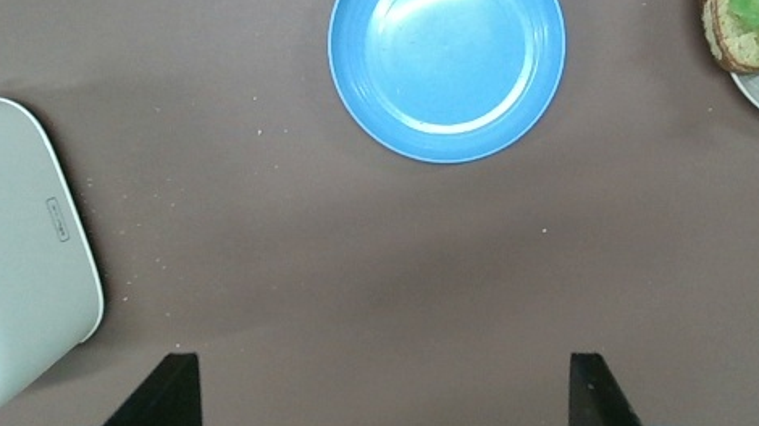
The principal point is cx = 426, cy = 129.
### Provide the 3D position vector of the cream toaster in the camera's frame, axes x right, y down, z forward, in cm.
(-29.4, 11.4, 43.1)

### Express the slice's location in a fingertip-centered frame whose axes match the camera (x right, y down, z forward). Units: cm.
(26.4, -12.6, 34.1)

